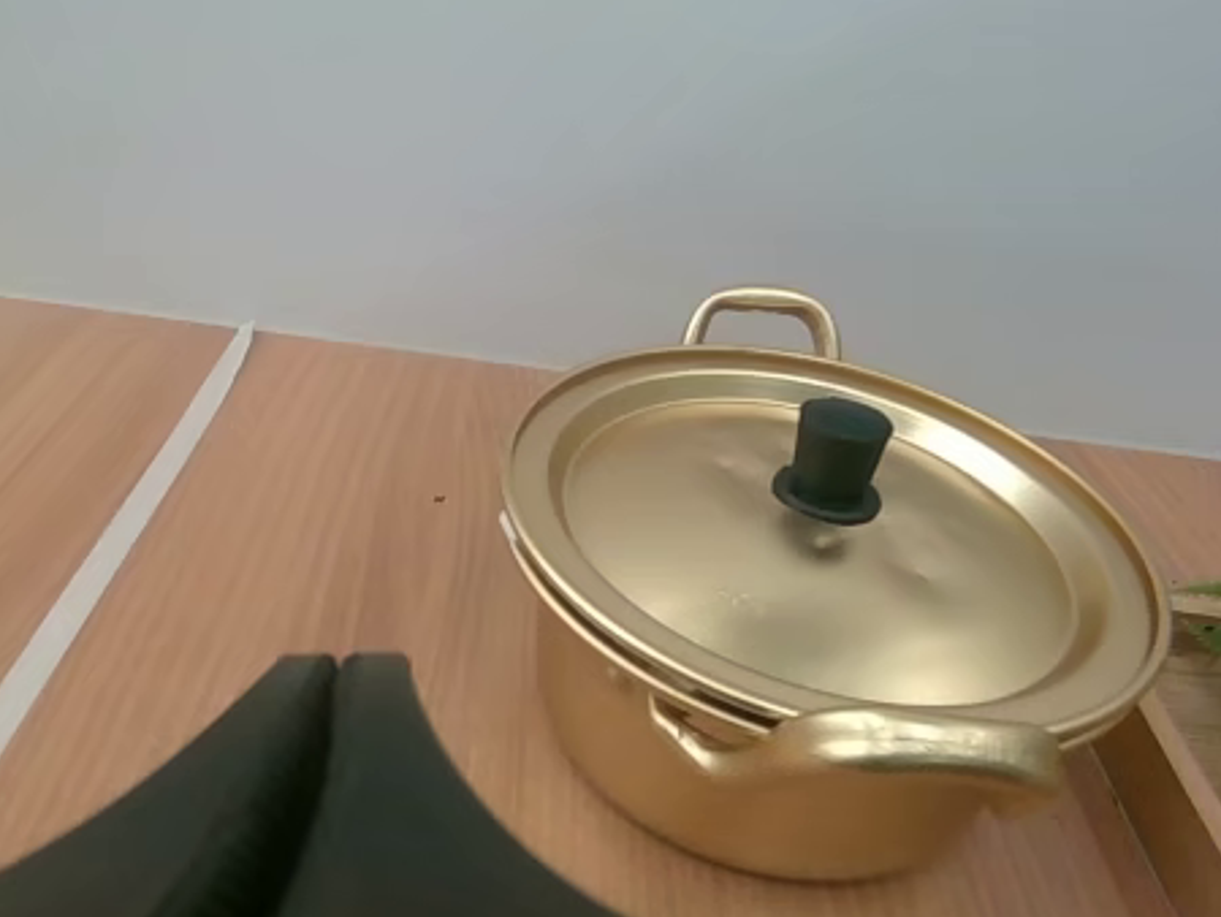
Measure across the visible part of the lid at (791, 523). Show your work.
True size ~ 16.7 cm
Edges: (566, 377), (1101, 724)
Size in pixels = sqrt((1101 - 566)**2 + (724 - 377)**2) = 638 px
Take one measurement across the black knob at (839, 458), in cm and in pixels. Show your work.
True size ~ 3.1 cm
Edges: (817, 519), (859, 404)
Size in pixels = sqrt((859 - 817)**2 + (519 - 404)**2) = 122 px
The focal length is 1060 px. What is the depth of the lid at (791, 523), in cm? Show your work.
Distance = focal length * true size / size in pixels = 1060 * 16.7 / 638 = 27.7 cm
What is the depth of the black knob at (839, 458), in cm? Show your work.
Distance = focal length * true size / size in pixels = 1060 * 3.1 / 122 = 26.9 cm
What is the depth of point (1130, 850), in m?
0.288
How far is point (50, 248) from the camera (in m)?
0.497
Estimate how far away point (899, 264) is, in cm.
45.4
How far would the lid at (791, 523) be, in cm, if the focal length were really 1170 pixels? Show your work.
Distance = focal length * true size / size in pixels = 1170 * 16.7 / 638 = 30.6 cm
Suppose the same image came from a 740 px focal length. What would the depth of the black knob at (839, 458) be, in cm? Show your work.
Distance = focal length * true size / size in pixels = 740 * 3.1 / 122 = 18.8 cm
